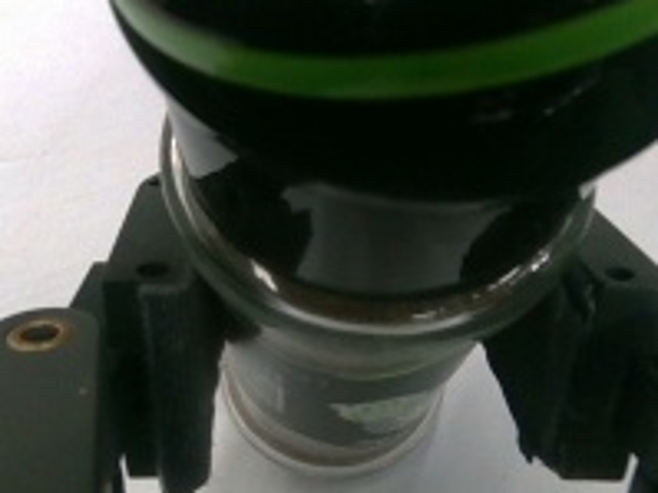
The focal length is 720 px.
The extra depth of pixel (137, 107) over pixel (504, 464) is 1.4 inches.
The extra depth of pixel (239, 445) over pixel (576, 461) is 2.1 inches.
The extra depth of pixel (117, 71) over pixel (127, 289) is 3.9 inches.
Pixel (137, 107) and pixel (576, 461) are 5.0 inches apart.
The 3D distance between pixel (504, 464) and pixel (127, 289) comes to 3.4 inches.
